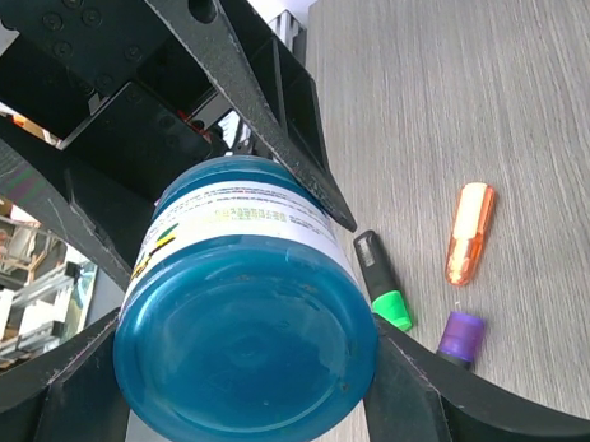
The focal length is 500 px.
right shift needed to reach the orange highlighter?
Yes.
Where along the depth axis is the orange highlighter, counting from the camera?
About 0.397 meters.
